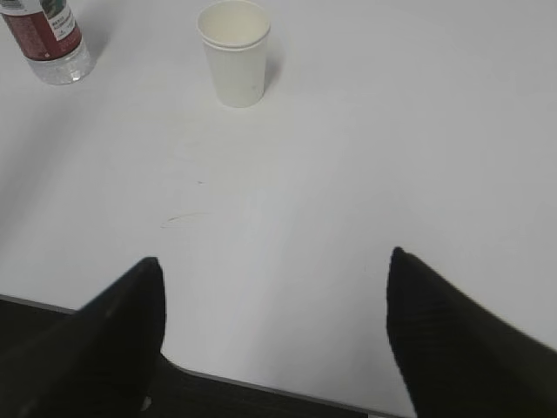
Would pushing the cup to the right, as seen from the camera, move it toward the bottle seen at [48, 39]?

no

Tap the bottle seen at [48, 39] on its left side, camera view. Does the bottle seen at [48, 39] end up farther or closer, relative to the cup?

closer

